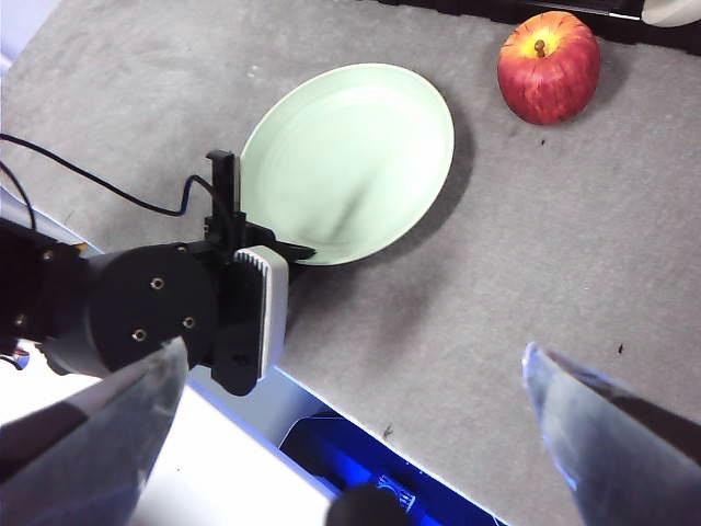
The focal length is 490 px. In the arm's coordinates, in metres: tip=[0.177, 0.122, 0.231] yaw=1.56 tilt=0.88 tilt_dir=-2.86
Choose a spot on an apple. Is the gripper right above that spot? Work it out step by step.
Apple: pixel (549, 57)
Spot straight below the gripper: (465, 445)
Offset right in the image ≈ 0.085 m
Offset up in the image ≈ 0.239 m
Image right, in the arm's axes = (cos(yaw), sin(yaw)) = (cos(1.56), sin(1.56)) = (0.011, 1.000)
Image up, in the arm's axes = (-sin(yaw), cos(yaw)) = (-1.000, 0.011)
Move = offset right * image right + offset up * image up = 0.085 * (0.011, 1.000) + 0.239 * (-1.000, 0.011) = (-0.238, 0.088) m
New position = tip + move = (0.177, 0.122) + (-0.238, 0.088) = (-0.061, 0.210) m
Distance to move = sqrt((-0.238)^2 + 0.088^2) = 0.254 m
Lined up (within 0.02 m)? 0.254 >= 0.02, so no
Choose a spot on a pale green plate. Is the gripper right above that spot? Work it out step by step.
Pale green plate: pixel (346, 161)
Spot straight below the gripper: (465, 445)
Offset right in the image ≈ -0.087 m
Offset up in the image ≈ 0.244 m
Image right, in the arm's axes = (cos(yaw), sin(yaw)) = (cos(1.56), sin(1.56)) = (0.011, 1.000)
Image up, in the arm's axes = (-sin(yaw), cos(yaw)) = (-1.000, 0.011)
Move = offset right * image right + offset up * image up = -0.087 * (0.011, 1.000) + 0.244 * (-1.000, 0.011) = (-0.245, -0.084) m
New position = tip + move = (0.177, 0.122) + (-0.245, -0.084) = (-0.068, 0.038) m
Distance to move = sqrt((-0.245)^2 + (-0.084)^2) = 0.259 m
Lined up (within 0.02 m)? 0.259 >= 0.02, so no
